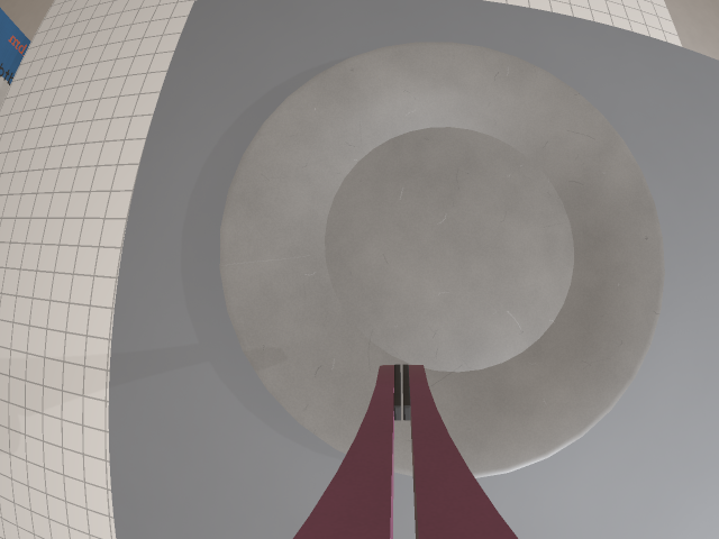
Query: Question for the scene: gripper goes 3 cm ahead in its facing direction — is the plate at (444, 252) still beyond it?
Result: yes
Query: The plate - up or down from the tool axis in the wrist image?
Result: up
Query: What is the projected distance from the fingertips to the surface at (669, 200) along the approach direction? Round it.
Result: roughly 9 cm
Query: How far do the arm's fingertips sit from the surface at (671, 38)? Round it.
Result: roughly 32 cm
